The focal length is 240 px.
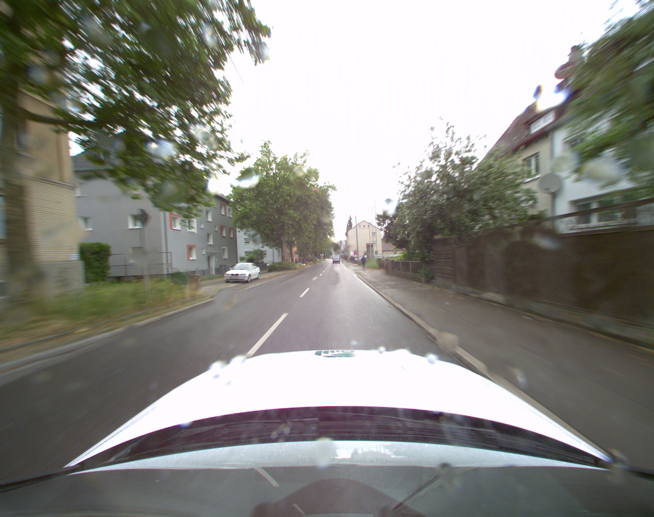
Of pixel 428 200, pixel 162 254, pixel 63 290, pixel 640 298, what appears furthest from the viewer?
pixel 162 254

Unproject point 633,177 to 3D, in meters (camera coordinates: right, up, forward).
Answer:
(5.33, 1.39, 4.32)

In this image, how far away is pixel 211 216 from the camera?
29.2m

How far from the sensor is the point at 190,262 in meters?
24.5

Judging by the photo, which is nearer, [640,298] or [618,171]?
[640,298]

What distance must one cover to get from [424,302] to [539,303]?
2708 mm

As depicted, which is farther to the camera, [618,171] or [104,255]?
[104,255]

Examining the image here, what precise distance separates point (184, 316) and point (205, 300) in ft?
6.53

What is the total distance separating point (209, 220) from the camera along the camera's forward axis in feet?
94.0

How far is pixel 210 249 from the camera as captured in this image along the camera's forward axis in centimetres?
2843

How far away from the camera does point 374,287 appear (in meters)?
12.1

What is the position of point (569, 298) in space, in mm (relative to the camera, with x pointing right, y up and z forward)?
(4437, -765, 4562)

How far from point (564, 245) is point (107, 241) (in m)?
28.2

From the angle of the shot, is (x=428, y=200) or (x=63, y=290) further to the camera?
(x=428, y=200)

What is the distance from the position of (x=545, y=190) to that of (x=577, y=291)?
10.2 meters

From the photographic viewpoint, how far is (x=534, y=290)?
17.5ft

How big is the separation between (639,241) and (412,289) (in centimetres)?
699

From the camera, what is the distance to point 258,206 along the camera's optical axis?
26962mm

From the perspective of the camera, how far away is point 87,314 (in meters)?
5.51

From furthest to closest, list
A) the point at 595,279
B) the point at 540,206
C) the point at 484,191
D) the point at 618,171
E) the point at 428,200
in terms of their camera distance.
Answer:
the point at 540,206 → the point at 428,200 → the point at 484,191 → the point at 618,171 → the point at 595,279

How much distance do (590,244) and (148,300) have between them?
10297 millimetres

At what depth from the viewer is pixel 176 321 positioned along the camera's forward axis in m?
6.41

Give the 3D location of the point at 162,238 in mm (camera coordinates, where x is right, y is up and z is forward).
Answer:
(-14258, 1507, 20589)
